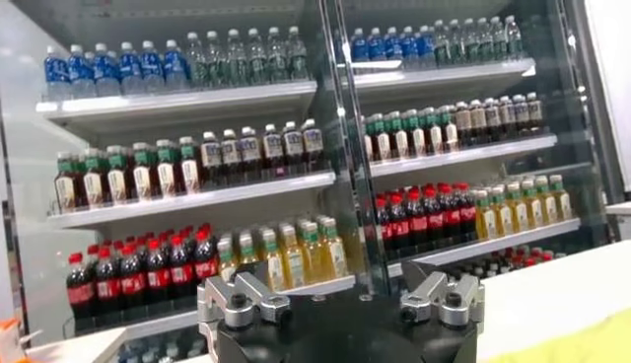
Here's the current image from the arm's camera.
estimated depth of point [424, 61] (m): 1.32
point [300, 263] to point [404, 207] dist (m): 0.44
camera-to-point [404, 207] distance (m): 1.21
